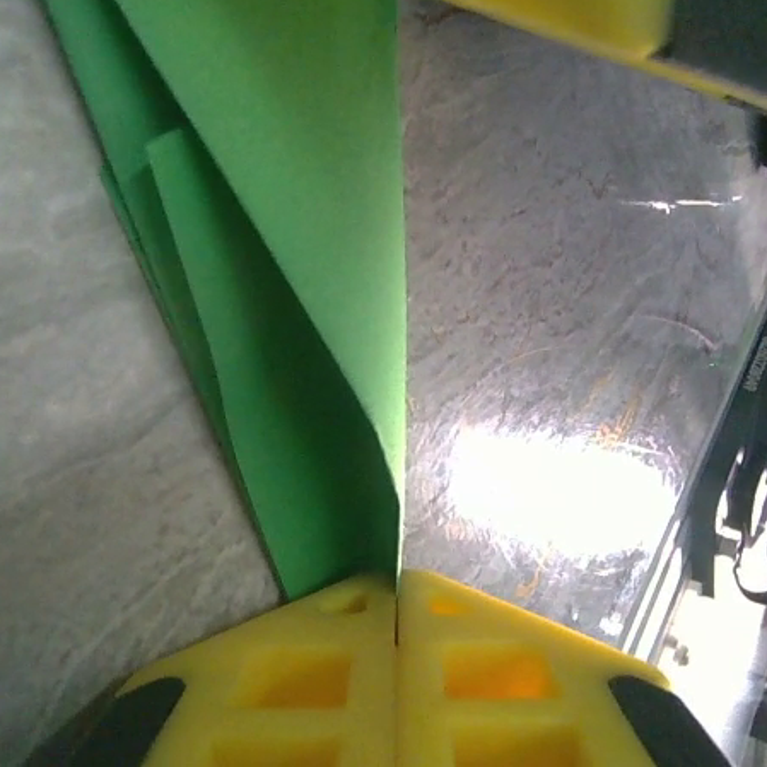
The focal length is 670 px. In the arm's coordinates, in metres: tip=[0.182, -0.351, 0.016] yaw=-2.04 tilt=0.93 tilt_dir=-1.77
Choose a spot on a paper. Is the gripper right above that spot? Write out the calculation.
Paper: at (289, 255)
Where the gripper would land: (356, 594)
Offset right in the picture ≈ -0.015 m
Offset up in the picture ≈ 0.050 m
Picture right, in the arm's axes = (cos(yaw), sin(yaw)) = (cos(-2.04), sin(-2.04)) = (-0.452, -0.892)
Picture up, in the arm's axes = (-sin(yaw), cos(yaw)) = (0.892, -0.452)
Move = offset right × picture right + offset up × picture up = -0.015 × (-0.452, -0.892) + 0.050 × (0.892, -0.452) = (0.051, -0.009) m
Goal = tip + move = (0.182, -0.351) + (0.051, -0.009) = (0.233, -0.360) m
Distance to move = √(0.051² + (-0.009)²) = 0.052 m
Lined up (within 0.02 m)? 0.052 ≥ 0.02, so no
